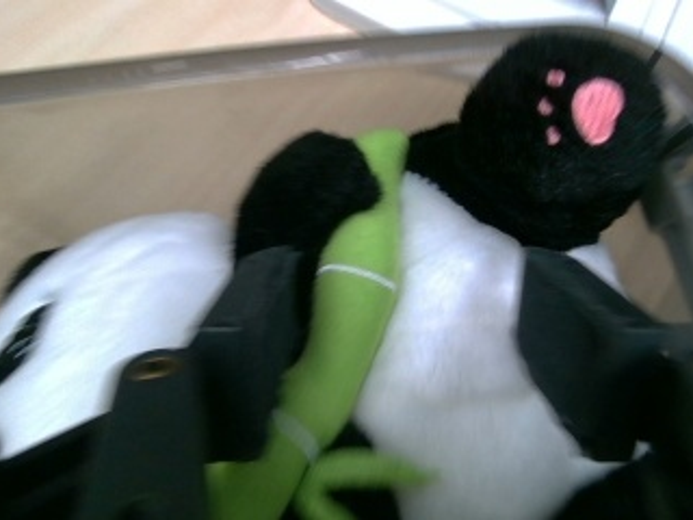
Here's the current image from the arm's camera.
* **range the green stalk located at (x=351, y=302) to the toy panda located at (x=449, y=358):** 0.024 metres
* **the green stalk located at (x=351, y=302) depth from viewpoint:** 0.104 metres
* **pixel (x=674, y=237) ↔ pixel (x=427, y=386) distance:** 0.082 metres
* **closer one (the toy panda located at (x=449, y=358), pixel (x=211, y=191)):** the toy panda located at (x=449, y=358)
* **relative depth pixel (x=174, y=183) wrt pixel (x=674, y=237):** 0.123 metres
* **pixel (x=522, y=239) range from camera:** 0.120 metres
